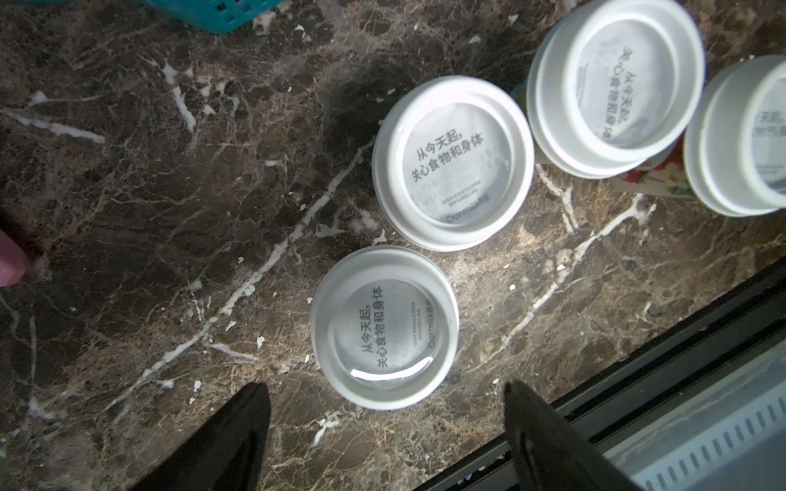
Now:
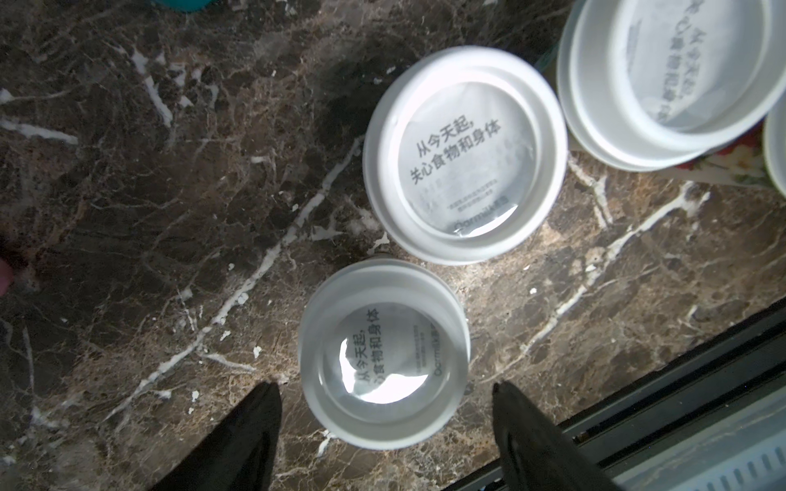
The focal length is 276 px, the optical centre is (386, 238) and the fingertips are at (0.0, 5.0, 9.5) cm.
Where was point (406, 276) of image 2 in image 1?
[406, 258]
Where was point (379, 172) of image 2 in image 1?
[387, 170]
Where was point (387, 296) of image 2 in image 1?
[390, 274]
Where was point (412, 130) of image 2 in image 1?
[413, 139]
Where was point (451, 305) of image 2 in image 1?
[444, 286]
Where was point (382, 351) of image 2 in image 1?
[384, 325]
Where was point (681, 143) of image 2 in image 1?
[621, 155]
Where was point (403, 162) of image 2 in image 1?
[406, 163]
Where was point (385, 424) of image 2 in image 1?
[387, 390]
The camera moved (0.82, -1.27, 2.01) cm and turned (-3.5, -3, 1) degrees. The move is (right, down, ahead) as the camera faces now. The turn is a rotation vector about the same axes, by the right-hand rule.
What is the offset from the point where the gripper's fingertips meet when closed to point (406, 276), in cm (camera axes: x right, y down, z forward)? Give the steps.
Match in image 1: (406, 258)
Lens distortion: small
Corrected for the turn = (406, 258) rotated by (3.5, 3, -1) degrees = (421, 241)
Shift in y = 241 - 276 = -35 px
Pixels from centre = 241 - 238 = 3 px
Depth = (focal length × move down - pixels from centre × move ahead) / shift = (276 × (-1.27) - 3 × 2.01) / (-35) = (-350.52 - 6.03) / (-35) = -356.55 / (-35) = 10.2 cm
Right of the camera = (x - centre x) × depth / focal length = (406 - 386) × 10.2 / 276 = 0.7 cm
Down from the camera = (y - centre y) × depth / focal length = (276 - 238) × 10.2 / 276 = 1.4 cm
Offset = (right, down, depth) - fingertips = (0.7, 1.4, 10.2) - (0.0, 5.0, 9.5) = (0.7, -3.6, 0.7) cm
Between the fingers? no
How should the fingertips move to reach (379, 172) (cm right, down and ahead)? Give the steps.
Match in image 1: (387, 170)
Lens distortion: small
Corrected for the turn = (387, 170) rotated by (3.5, 3, -1) degrees = (400, 152)
Shift in x = 400 - 379 = 21 px
Pixels from centre = 400 - 386 = 14 px
Depth = (focal length × move right - pixels from centre × move ahead) / shift = (276 × 0.82 - 14 × 2.01) / 21 = (226.32 - 28.14) / 21 = 198.18 / 21 = 9.4 cm
Right of the camera ≈ -0.2 cm
Down from the camera ≈ -2.1 cm
Offset = (right, down, depth) - fingertips = (-0.2, -2.1, 9.4) - (0.0, 5.0, 9.5) = (-0.2, -7.1, -0.1) cm
Between the fingers? no
